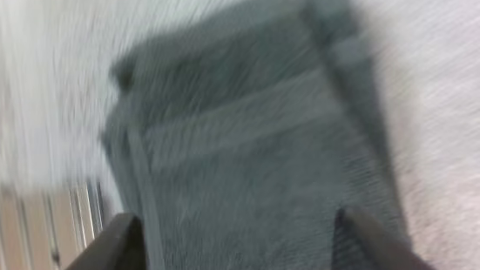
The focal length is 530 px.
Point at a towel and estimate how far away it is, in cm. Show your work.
Position in the image: (245, 131)
Edges: (120, 191), (379, 109)
Size in the image = √((379 - 120)² + (191 - 109)²) = 272 px
Physical size ≈ 15.3 cm
Distance = focal length × physical size / size in the image = 530 × 15.3 / 272 = 29.8 cm
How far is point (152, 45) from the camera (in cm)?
30.0
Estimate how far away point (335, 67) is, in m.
0.266
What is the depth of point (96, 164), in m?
0.330
